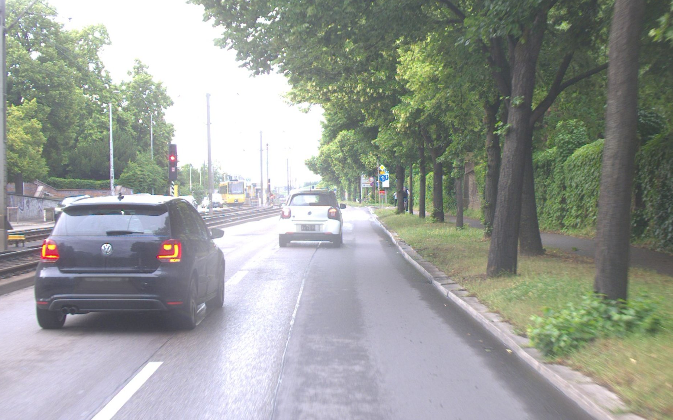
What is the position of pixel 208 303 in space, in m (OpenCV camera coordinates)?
(-1.24, 0.90, 12.07)

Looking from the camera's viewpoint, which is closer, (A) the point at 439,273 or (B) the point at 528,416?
(B) the point at 528,416

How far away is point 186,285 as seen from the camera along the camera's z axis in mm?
12124

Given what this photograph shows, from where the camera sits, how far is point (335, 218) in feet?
104

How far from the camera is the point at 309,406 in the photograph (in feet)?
28.9

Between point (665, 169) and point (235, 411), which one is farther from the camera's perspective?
point (665, 169)

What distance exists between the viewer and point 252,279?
20.5 m

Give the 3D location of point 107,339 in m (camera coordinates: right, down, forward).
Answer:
(-2.29, 1.29, 12.40)

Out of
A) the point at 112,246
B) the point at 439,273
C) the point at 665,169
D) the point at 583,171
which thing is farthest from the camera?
the point at 583,171

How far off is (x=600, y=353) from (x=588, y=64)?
1546 centimetres

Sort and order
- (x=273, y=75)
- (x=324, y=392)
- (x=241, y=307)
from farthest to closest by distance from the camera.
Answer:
1. (x=273, y=75)
2. (x=241, y=307)
3. (x=324, y=392)

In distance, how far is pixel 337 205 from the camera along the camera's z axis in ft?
104

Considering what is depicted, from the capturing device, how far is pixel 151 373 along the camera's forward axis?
401 inches

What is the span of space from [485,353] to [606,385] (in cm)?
266

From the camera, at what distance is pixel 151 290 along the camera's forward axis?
39.3 ft

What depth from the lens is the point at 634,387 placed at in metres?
8.76

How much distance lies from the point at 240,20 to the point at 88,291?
40.5 ft

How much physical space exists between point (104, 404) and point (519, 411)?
293 centimetres

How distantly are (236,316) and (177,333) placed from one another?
2.65 meters

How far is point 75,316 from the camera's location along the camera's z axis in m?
12.0

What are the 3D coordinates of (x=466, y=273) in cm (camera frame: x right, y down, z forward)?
(214, 104, 2050)

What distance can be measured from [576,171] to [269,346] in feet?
88.5

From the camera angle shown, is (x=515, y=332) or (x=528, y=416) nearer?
(x=528, y=416)
